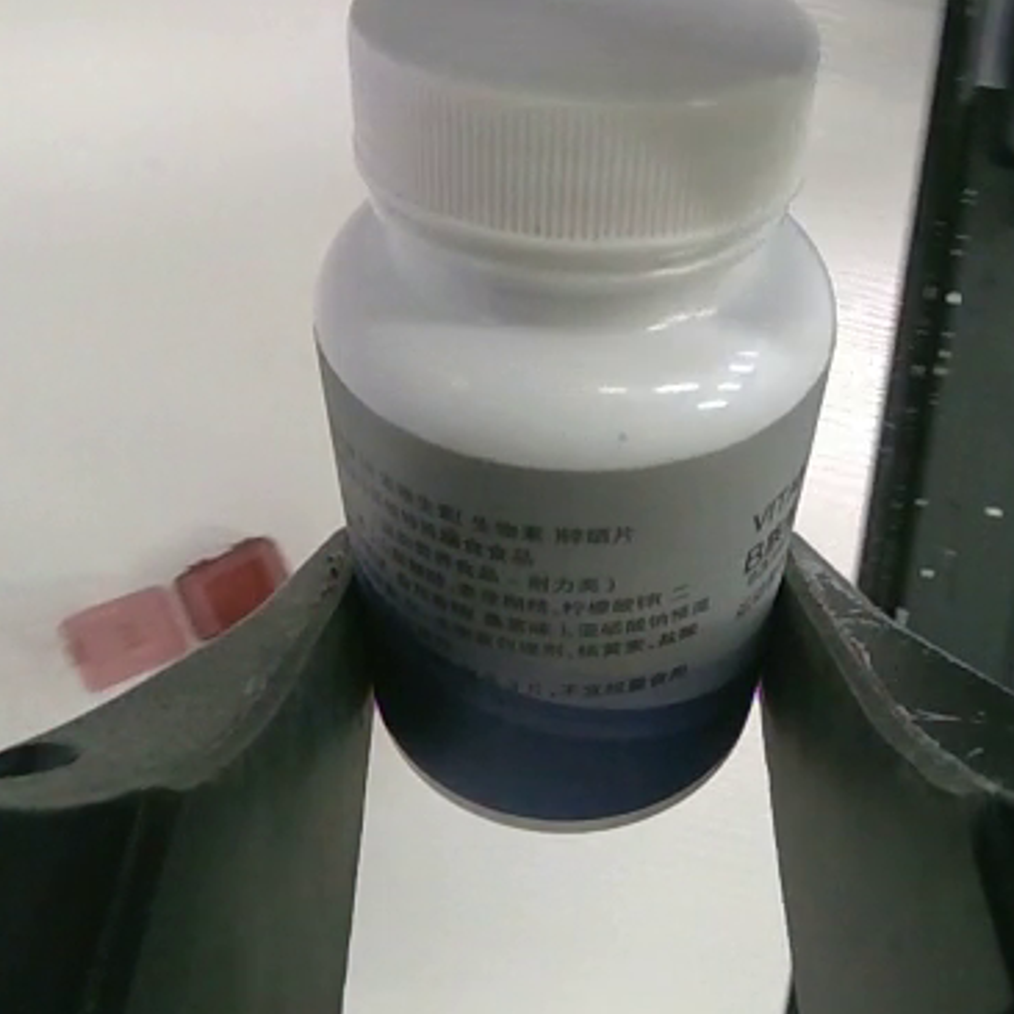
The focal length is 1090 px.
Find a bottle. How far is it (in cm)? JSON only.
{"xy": [572, 389], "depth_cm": 9.1}
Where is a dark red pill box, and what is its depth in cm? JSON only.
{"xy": [167, 616], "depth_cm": 39.0}
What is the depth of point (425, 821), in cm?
40.6
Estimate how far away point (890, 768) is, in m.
0.08
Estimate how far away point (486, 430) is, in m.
0.09
